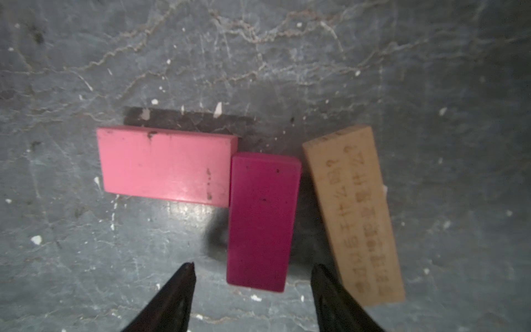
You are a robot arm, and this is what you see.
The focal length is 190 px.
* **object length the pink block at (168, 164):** 6 cm
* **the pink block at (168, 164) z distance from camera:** 8 cm
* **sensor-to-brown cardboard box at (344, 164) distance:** 7 cm
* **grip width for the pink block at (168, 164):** 3 cm
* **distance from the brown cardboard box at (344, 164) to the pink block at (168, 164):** 7 cm
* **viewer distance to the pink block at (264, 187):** 8 cm
